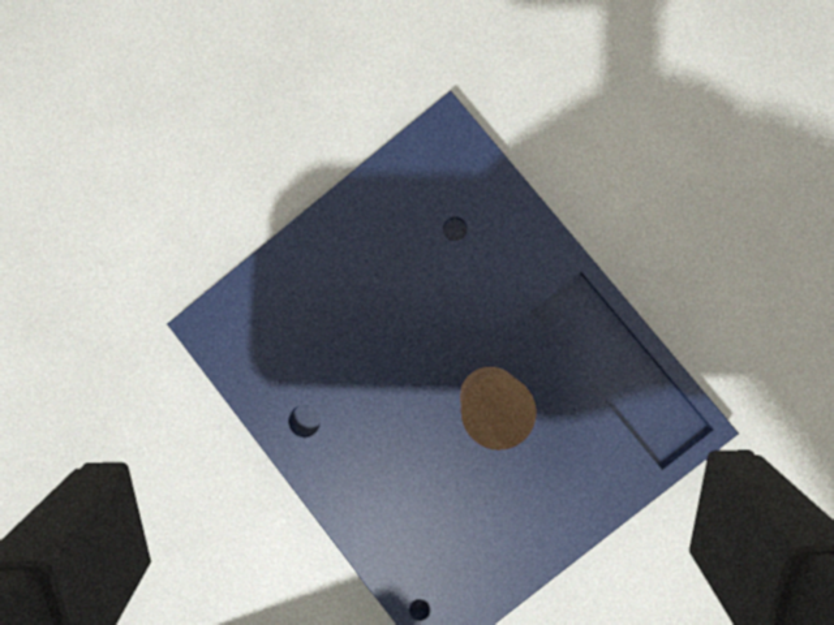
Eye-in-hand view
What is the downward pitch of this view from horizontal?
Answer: 86°
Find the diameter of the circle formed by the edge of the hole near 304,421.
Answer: 1 cm
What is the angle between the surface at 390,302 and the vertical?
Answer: 90°
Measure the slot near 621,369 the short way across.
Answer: 2 cm
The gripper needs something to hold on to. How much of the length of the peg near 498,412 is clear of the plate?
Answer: 3 cm
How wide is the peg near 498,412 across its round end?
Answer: 2 cm
